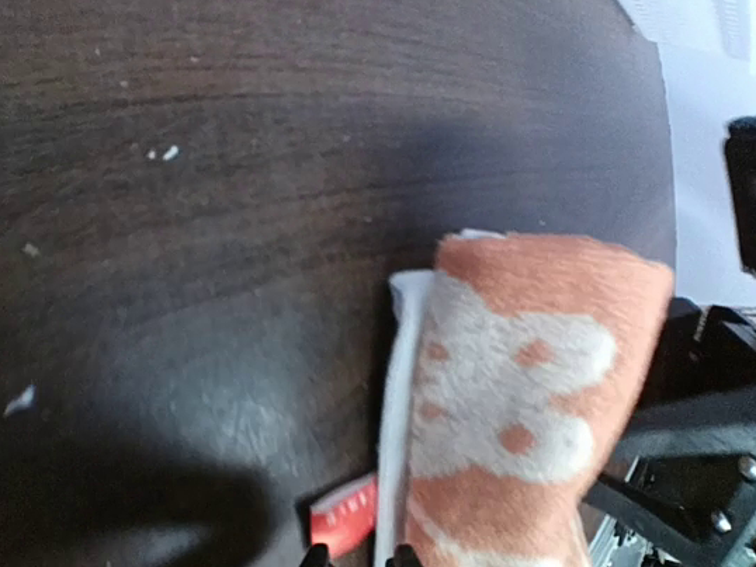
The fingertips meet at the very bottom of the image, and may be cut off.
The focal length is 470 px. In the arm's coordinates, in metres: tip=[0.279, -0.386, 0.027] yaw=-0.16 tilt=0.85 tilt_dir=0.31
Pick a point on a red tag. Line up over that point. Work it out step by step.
Red tag: at (343, 515)
Going straight down, the gripper lands at: (314, 538)
Gap right in the picture ≈ 0.009 m
Gap up in the picture ≈ 0.003 m
Picture right, in the arm's axes = (cos(yaw), sin(yaw)) = (cos(-0.16), sin(-0.16)) = (0.987, -0.159)
Picture up, in the arm's axes = (-sin(yaw), cos(yaw)) = (0.159, 0.987)
Move = gap right * picture right + gap up * picture up = 0.009 * (0.987, -0.159) + 0.003 * (0.159, 0.987) = (0.009, 0.002) m
Target = tip + move = (0.279, -0.386) + (0.009, 0.002) = (0.288, -0.384) m
Distance to move = sqrt(0.009^2 + 0.002^2) = 0.009 m
Lined up before moving (within 0.02 m)? 0.009 < 0.02, so yes
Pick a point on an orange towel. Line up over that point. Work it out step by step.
Orange towel: at (544, 323)
Going straight down, the gripper lands at: (314, 538)
Gap right in the picture ≈ 0.030 m
Gap up in the picture ≈ 0.052 m
Picture right, in the arm's axes = (cos(yaw), sin(yaw)) = (cos(-0.16), sin(-0.16)) = (0.987, -0.159)
Picture up, in the arm's axes = (-sin(yaw), cos(yaw)) = (0.159, 0.987)
Move = gap right * picture right + gap up * picture up = 0.030 * (0.987, -0.159) + 0.052 * (0.159, 0.987) = (0.038, 0.047) m
Target = tip + move = (0.279, -0.386) + (0.038, 0.047) = (0.317, -0.339) m
Distance to move = sqrt(0.038^2 + 0.047^2) = 0.060 m
Lined up before moving (within 0.02 m)? 0.060 >= 0.02, so no
